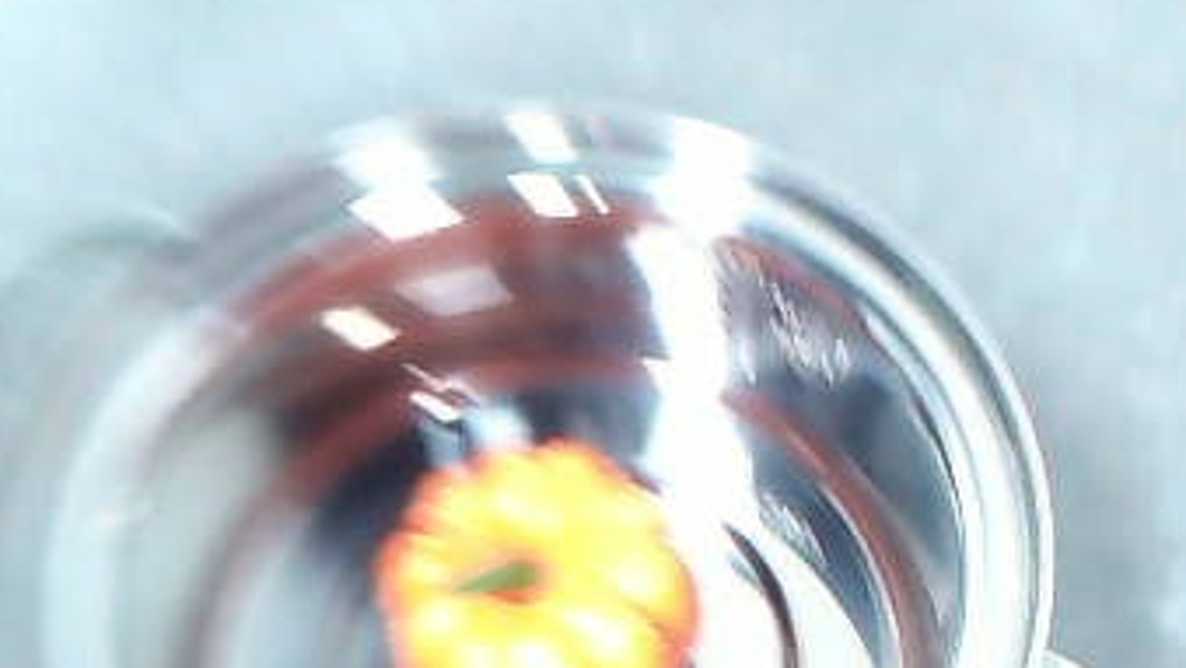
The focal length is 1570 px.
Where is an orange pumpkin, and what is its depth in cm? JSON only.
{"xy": [540, 599], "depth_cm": 37.6}
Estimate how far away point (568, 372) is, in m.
0.444
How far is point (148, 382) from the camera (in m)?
0.392
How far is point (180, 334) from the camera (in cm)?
39.6
